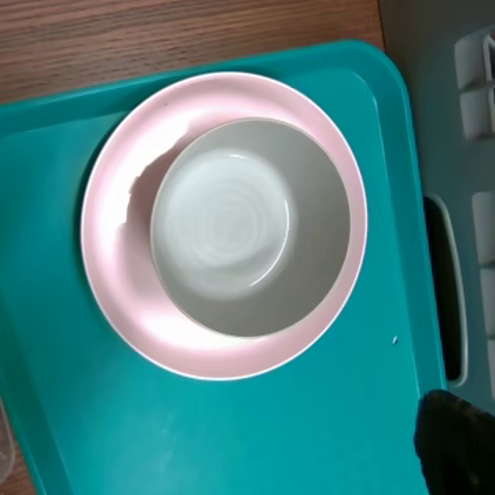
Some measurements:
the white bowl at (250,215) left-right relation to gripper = right
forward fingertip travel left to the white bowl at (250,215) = 0.203 m
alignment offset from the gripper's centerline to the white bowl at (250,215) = right 0.031 m / down 0.038 m
